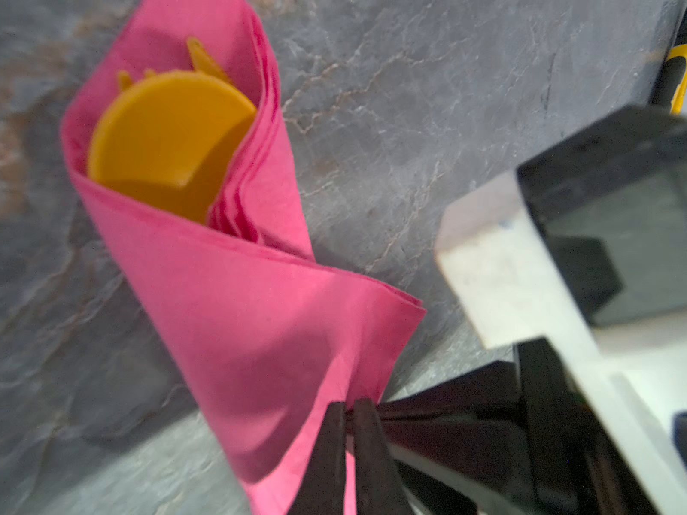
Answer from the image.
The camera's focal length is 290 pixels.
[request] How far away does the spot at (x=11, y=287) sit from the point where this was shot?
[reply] About 6.9 centimetres.
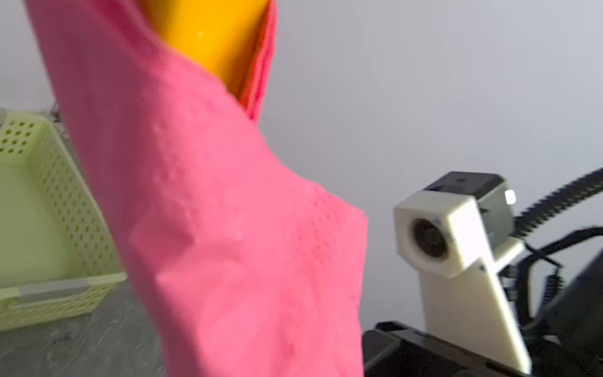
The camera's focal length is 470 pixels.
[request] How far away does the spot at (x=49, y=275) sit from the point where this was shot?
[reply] About 56.6 centimetres.
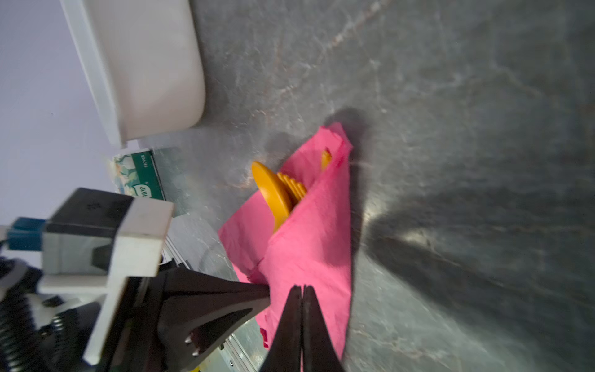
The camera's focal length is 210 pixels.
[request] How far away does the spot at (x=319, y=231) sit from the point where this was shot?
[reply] About 10.2 centimetres.
